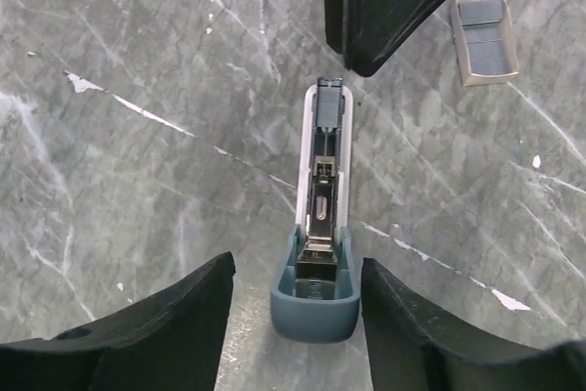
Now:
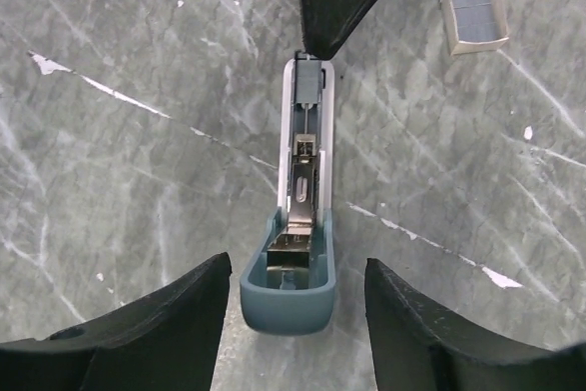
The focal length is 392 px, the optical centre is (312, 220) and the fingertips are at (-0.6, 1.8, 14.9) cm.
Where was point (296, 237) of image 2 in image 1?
[315, 253]
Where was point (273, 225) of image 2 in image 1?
[294, 241]
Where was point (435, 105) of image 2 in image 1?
[448, 132]
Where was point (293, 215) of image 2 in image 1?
[312, 232]
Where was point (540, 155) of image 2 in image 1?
[548, 183]
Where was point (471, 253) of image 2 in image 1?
[481, 275]
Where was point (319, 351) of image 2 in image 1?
[332, 367]
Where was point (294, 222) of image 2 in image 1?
[314, 239]
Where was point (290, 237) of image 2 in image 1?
[308, 253]
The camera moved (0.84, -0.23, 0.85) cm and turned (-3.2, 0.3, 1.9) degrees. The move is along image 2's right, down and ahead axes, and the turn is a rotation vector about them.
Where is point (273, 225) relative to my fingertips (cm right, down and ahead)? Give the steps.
Match in image 1: (294, 241)
Lens distortion: small
Without the rotation = (294, 241) rotated by (3.2, -0.3, -1.9) degrees = (292, 220)
Shift in x = 292 - 273 = 19 px
Pixels from centre = 292 - 312 = -20 px
Depth = (focal length * move right - pixels from centre * move ahead) / shift = (392 * 0.84 - (-20) * 0.85) / 19 = (329.28 - (-17)) / 19 = 346.28 / 19 = 18.2 cm
Right of the camera = (x - centre x) * depth / focal length = (273 - 312) * 18.2 / 392 = -1.8 cm
Down from the camera = (y - centre y) * depth / focal length = (225 - 220) * 18.2 / 392 = 0.2 cm
From the fingertips = (right, down, depth) - fingertips = (-1.8, 0.2, 18.2) - (-0.6, 1.8, 14.9) = (-1.2, -1.6, 3.3) cm
Between the fingers? no
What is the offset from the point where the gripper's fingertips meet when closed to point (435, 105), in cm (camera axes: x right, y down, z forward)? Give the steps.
Match in image 1: (448, 132)
Lens distortion: small
Without the rotation = (448, 132) rotated by (3.2, -0.3, -1.9) degrees = (444, 104)
Shift in x = 444 - 435 = 9 px, too small to triangulate
Depth ≈ 23.2 cm
Right of the camera = (x - centre x) * depth / focal length = (435 - 312) * 23.2 / 392 = 7.3 cm
Down from the camera = (y - centre y) * depth / focal length = (105 - 220) * 23.2 / 392 = -6.8 cm
From the fingertips = (right, down, depth) - fingertips = (7.3, -6.8, 23.2) - (-0.6, 1.8, 14.9) = (7.9, -8.6, 8.3) cm
Between the fingers? no
